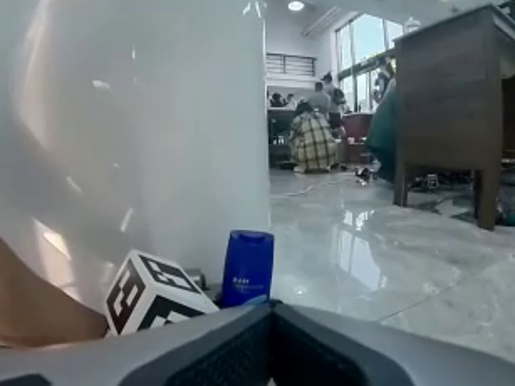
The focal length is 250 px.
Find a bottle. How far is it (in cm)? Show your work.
Location: (247, 267)
Edges: (223, 267), (272, 272)
Apparent span = √((272 - 223)² + (272 - 267)²) = 49 px
Real span ≈ 5.6 cm
Distance from the camera = focal length × real span / apparent span = 250 × 5.6 / 49 = 28.6 cm
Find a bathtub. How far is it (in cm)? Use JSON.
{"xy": [118, 113], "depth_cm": 30.5}
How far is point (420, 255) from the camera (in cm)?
64.8
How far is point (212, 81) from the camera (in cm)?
33.7
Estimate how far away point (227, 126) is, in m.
0.35
